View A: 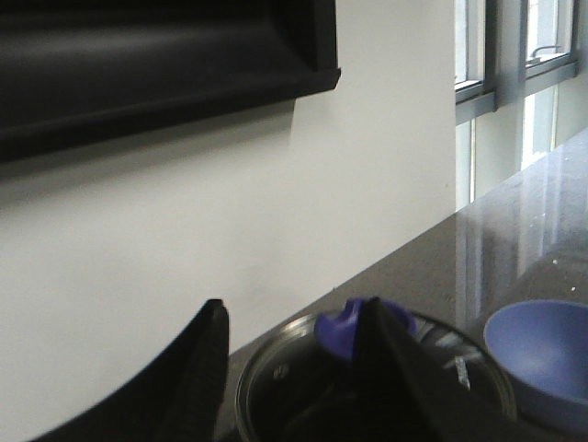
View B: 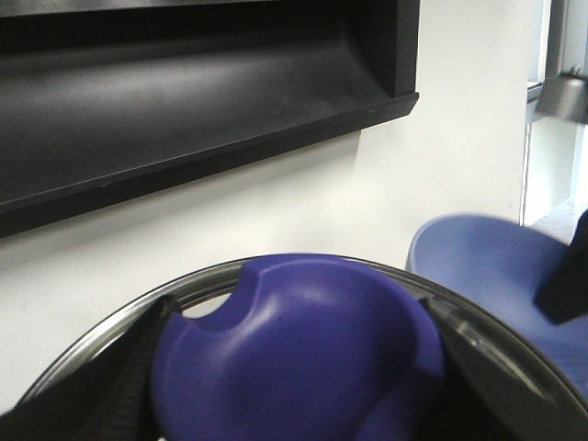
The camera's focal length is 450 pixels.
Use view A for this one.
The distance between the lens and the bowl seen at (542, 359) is 47.6 centimetres.
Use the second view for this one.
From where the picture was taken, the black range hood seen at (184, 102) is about 35.6 centimetres away.
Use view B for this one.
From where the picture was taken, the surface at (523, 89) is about 74.8 centimetres away.
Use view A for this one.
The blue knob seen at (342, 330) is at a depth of 27.6 centimetres.
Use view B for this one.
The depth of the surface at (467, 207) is 71.7 centimetres.
